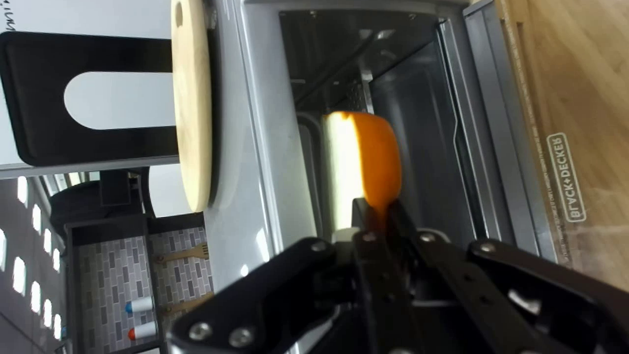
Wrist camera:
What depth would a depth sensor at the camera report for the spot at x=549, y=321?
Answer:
4.1 in.
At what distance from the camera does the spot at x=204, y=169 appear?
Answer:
11.4 in.
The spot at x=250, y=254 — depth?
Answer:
10.0 in.
